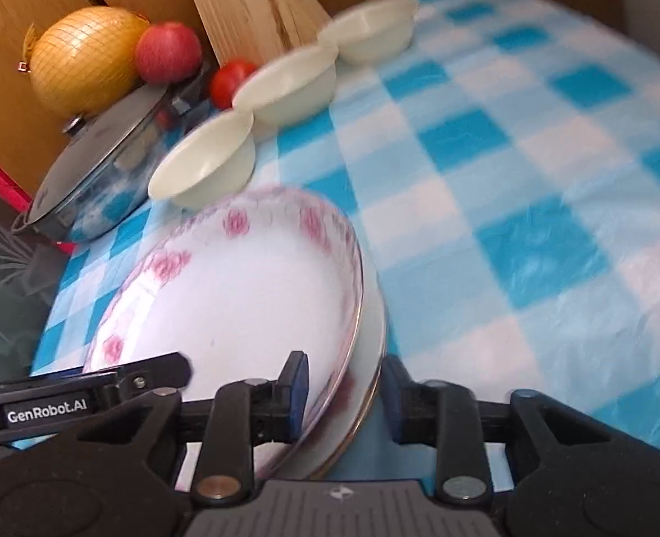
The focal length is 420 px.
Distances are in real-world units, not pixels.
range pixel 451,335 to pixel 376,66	32 centimetres
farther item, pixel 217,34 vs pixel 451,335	Pixel 217,34
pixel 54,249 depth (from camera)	83 centimetres
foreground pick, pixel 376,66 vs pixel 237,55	Pixel 376,66
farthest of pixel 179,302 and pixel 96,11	Pixel 96,11
